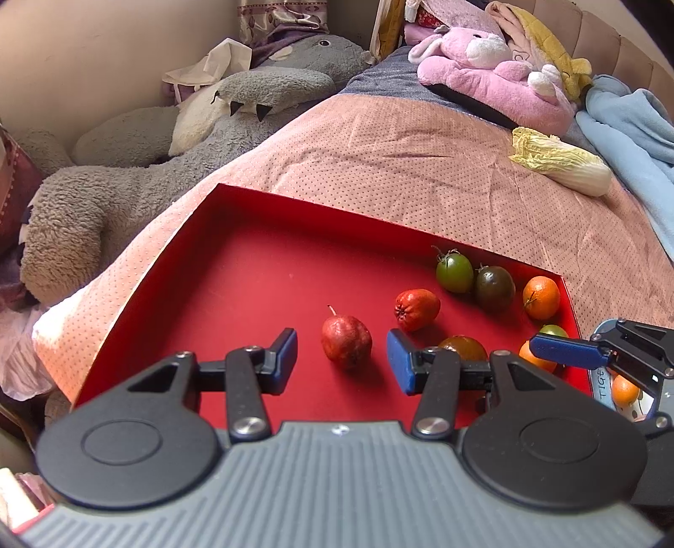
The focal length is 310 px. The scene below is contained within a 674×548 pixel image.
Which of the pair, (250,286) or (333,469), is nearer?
(333,469)

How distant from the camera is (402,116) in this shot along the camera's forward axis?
0.460 meters

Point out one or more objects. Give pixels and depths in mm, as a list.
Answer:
- dark tomato (495, 288): 225 mm
- napa cabbage (560, 162): 413 mm
- red pear-shaped fruit (346, 342): 177 mm
- pink bedspread (400, 169): 365 mm
- red tray (236, 270): 230 mm
- orange (541, 297): 226 mm

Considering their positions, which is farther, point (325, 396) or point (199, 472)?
point (325, 396)

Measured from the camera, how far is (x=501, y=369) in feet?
0.273

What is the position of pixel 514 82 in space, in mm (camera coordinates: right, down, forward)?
(345, -355, 485)

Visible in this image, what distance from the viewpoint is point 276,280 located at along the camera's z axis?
0.759 ft

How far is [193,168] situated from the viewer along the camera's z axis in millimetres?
656

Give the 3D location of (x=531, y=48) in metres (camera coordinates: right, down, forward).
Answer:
(0.728, -0.809, 0.828)

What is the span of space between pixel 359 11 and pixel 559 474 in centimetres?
192.9

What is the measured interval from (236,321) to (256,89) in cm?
70.4

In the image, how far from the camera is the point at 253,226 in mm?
261

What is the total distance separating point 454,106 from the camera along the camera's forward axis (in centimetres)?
56.4

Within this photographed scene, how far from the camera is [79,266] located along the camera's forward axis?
16.06 inches

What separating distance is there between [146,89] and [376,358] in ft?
3.999

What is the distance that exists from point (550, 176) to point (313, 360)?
49.5cm

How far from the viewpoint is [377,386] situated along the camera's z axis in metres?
0.191
